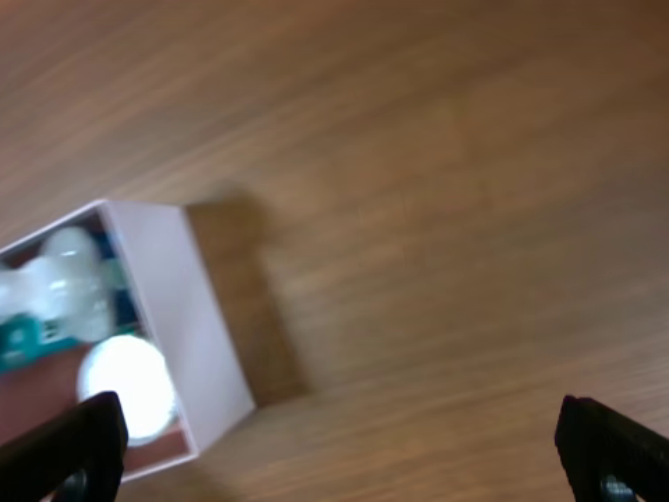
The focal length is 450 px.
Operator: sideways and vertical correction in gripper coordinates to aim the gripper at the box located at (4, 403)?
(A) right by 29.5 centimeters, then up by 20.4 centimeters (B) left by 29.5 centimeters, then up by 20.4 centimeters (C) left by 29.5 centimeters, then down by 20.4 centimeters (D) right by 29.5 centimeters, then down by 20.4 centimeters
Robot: (C)
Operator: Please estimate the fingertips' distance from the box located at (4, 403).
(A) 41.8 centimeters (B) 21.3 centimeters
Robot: (A)
